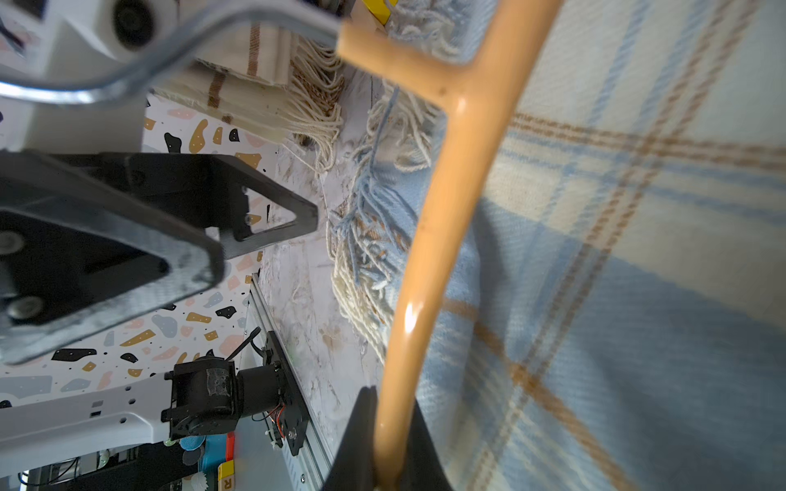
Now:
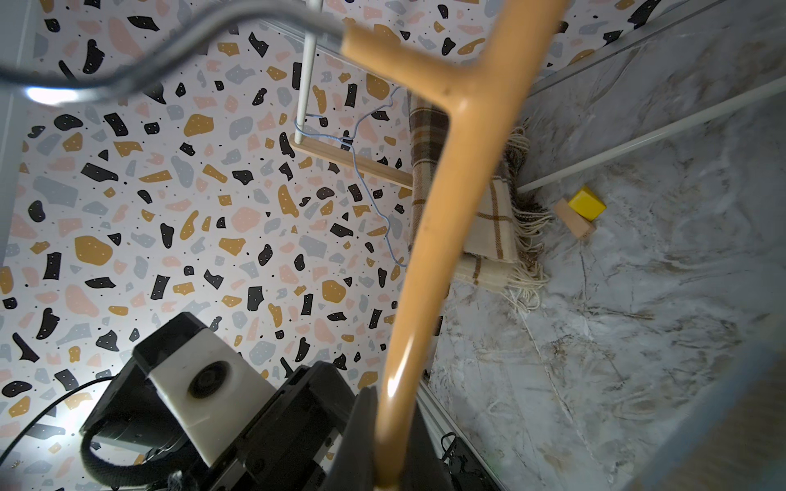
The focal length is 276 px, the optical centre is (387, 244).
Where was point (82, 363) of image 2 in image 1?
out of view
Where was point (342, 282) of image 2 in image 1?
hidden
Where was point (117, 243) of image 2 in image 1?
out of view
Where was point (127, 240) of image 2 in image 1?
out of view
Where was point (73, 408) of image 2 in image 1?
out of view
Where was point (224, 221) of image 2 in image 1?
out of view
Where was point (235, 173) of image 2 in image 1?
out of view
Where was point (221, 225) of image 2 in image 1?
out of view
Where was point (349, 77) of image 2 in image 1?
out of view
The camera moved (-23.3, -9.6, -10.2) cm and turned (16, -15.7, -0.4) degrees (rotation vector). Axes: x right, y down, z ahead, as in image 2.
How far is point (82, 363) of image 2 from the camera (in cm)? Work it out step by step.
Match in image 1: out of view, so can't triangulate
Estimated depth: about 57.3 cm
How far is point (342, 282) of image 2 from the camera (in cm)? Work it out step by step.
Match in image 1: hidden, so can't triangulate
Estimated depth: about 72.3 cm
